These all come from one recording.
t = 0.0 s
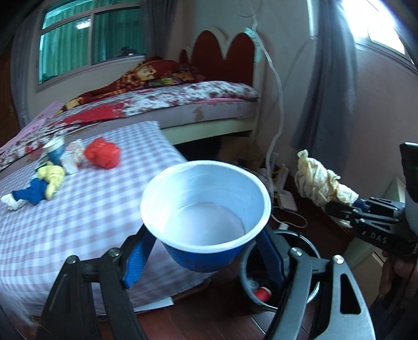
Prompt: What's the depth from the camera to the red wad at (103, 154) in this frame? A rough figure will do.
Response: 29 cm

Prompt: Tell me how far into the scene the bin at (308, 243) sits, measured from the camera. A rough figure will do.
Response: 36 cm

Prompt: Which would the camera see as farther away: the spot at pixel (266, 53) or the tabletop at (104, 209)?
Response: the spot at pixel (266, 53)

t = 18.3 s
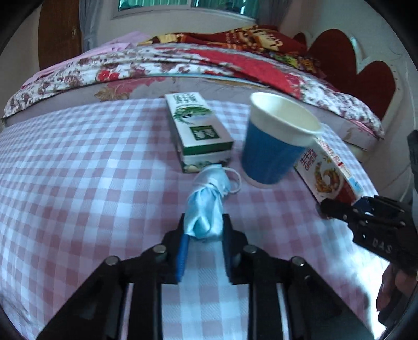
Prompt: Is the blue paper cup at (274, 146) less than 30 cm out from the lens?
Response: yes

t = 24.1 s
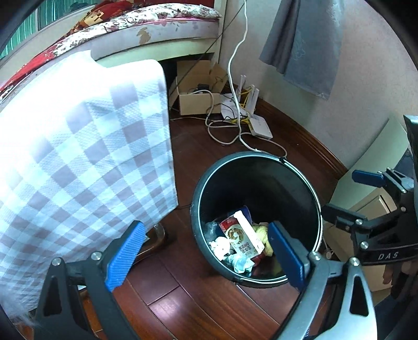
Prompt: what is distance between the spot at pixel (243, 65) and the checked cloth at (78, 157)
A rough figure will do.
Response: 93 cm

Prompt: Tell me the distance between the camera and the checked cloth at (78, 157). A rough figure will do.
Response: 8 cm

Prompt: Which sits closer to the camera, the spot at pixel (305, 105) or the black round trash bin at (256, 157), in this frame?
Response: the black round trash bin at (256, 157)

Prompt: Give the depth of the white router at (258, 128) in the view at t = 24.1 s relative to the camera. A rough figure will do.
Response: 66 cm

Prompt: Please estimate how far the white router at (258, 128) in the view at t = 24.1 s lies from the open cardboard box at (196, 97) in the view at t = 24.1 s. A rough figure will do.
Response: 32 cm

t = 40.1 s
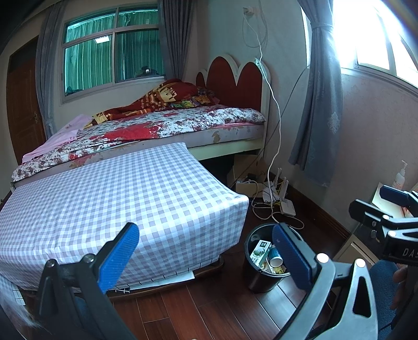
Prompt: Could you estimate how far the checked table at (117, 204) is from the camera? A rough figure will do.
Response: 41 cm

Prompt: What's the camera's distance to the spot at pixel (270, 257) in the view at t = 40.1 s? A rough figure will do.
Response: 56 cm

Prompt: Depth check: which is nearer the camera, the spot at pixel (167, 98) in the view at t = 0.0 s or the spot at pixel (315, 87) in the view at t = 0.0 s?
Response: the spot at pixel (315, 87) in the view at t = 0.0 s

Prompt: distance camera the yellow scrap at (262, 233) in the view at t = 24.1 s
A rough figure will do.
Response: 34 cm

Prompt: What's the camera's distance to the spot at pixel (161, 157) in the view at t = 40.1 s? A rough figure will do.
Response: 66 cm

